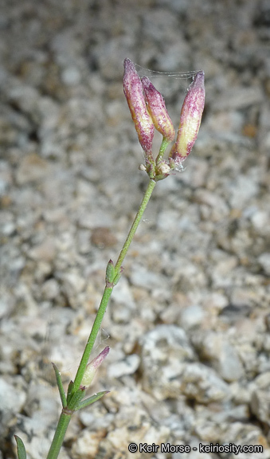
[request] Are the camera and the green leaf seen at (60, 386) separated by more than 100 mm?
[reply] no
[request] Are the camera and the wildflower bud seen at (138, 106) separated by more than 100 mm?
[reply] no
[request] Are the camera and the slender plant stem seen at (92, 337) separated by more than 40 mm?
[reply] yes
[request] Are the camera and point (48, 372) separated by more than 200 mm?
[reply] no
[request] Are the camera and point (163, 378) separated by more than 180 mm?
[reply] no
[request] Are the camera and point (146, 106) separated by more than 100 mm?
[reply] no
